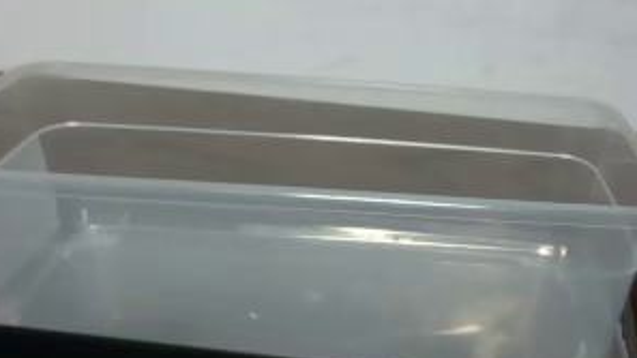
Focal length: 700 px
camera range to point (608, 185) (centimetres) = 34
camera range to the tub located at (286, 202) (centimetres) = 28
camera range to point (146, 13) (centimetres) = 63
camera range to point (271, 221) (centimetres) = 29
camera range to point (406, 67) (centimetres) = 61
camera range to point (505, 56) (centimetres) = 58
